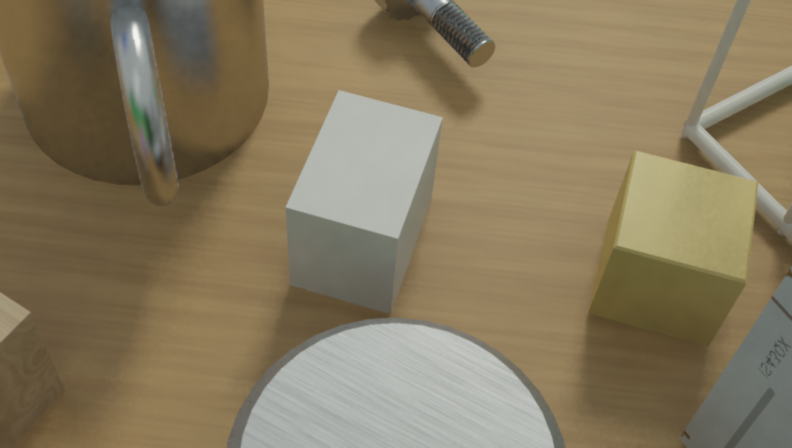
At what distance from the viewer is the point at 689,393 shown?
0.31 m

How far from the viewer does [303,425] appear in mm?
262

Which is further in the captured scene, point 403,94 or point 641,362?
point 403,94

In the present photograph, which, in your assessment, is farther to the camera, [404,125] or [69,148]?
[69,148]

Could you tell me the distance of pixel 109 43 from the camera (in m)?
0.29

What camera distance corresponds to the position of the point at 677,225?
0.988ft

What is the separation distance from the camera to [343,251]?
303 mm

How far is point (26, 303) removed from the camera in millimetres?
318

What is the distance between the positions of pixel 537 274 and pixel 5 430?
16.1 centimetres

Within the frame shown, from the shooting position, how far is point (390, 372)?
0.892ft

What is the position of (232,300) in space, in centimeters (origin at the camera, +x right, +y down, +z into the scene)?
(-4.9, 2.3, 32.2)

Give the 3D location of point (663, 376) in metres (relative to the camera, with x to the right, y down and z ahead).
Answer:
(0.079, 0.045, 0.315)

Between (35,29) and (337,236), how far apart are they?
100mm

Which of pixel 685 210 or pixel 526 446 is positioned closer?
pixel 526 446

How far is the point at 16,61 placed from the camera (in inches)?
12.33

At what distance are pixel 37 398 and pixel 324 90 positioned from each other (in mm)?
144

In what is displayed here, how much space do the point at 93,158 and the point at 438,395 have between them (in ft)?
0.46
